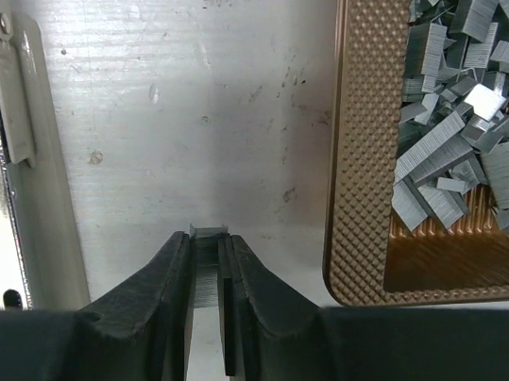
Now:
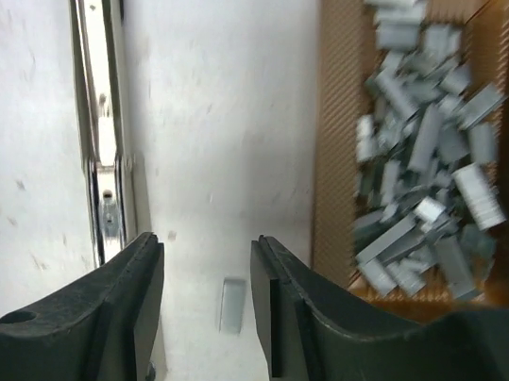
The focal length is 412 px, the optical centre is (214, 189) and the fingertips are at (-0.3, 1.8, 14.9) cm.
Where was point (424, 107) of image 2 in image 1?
out of view
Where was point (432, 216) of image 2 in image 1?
[488, 110]
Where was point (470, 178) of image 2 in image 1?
out of view
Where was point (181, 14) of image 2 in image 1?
out of view
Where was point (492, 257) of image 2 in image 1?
out of view
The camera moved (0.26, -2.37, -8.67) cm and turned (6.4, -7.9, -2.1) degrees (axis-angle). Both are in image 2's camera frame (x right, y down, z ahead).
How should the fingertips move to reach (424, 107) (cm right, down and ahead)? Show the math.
Match in image 1: out of view, so can't triangulate
Estimated depth ≈ 22.4 cm
Right of the camera = (x - centre x) · depth / focal length = (424 - 214) · 22.4 / 412 = 11.4 cm
Down from the camera = (y - centre y) · depth / focal length = (107 - 189) · 22.4 / 412 = -4.5 cm
Offset = (right, down, depth) - fingertips = (11.4, -4.5, 22.4) - (-0.3, 1.8, 14.9) = (11.7, -6.3, 7.5) cm
If I closed now, would that point be between the fingertips? no
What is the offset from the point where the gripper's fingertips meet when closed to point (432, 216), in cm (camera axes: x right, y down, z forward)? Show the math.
Match in image 1: (488, 110)
Lens distortion: small
Corrected for the turn = (488, 110) rotated by (-6.4, 7.9, 2.1) degrees = (576, 163)
Disparity in x = 576 - 432 = 144 px
Pixels from centre = 576 - 214 = 362 px
Depth = (focal length · move right - pixels from centre · move ahead) / disparity = (412 · 0.26 - 362 · (-8.67)) / 144 = (107.12 - (-3138.54)) / 144 = 3245.66 / 144 = 22.5 cm
Right of the camera = (x - centre x) · depth / focal length = (432 - 214) · 22.5 / 412 = 11.9 cm
Down from the camera = (y - centre y) · depth / focal length = (216 - 189) · 22.5 / 412 = 1.5 cm
Offset = (right, down, depth) - fingertips = (11.9, 1.5, 22.5) - (-0.3, 1.8, 14.9) = (12.2, -0.3, 7.6) cm
If I closed now, would that point be between the fingertips? no
